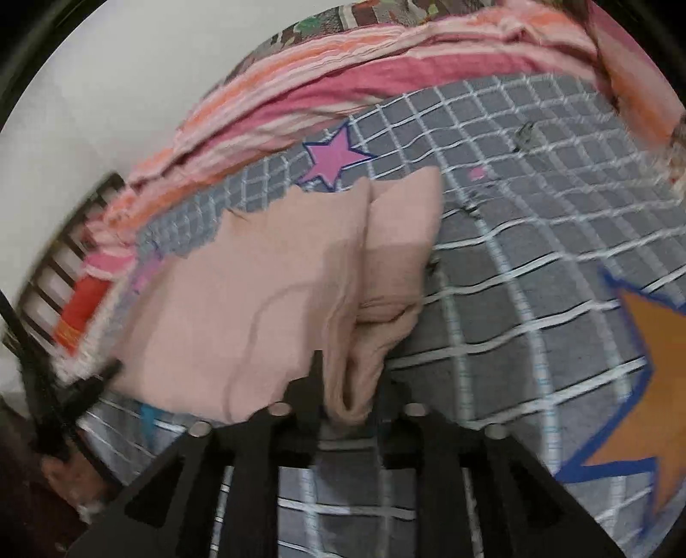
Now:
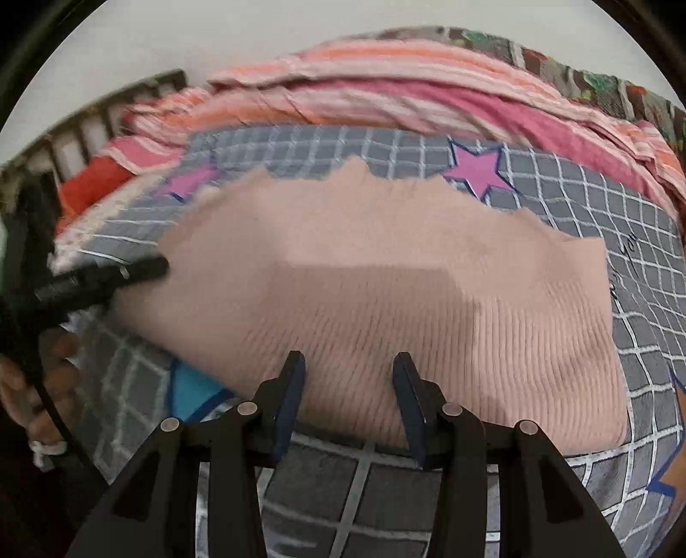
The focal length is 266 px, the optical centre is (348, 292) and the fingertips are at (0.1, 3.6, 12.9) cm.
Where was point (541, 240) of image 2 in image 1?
[362, 204]
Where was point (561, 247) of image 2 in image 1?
[375, 204]
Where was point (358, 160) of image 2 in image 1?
[226, 211]
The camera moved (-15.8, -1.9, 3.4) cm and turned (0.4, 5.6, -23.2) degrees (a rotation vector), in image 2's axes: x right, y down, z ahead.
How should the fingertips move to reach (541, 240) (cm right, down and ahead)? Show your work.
Same point in image 1: (362, 204)
Lens distortion: too large to triangulate
Estimated depth ≈ 18.3 cm
Right of the camera ≈ 16.9 cm
Down from the camera ≈ -4.5 cm
From the fingertips = (right, down, depth) − fingertips = (16.9, -4.5, 18.3) − (0.1, 3.6, 12.9) = (16.8, -8.1, 5.4) cm
Between the fingers? no
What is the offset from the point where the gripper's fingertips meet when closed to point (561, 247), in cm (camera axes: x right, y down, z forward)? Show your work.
Same point in image 1: (375, 204)
Lens distortion: too large to triangulate
Estimated depth ≈ 17.0 cm
Right of the camera ≈ 18.2 cm
Down from the camera ≈ -3.8 cm
From the fingertips = (right, down, depth) − fingertips = (18.2, -3.8, 17.0) − (0.1, 3.6, 12.9) = (18.1, -7.4, 4.1) cm
Between the fingers? no
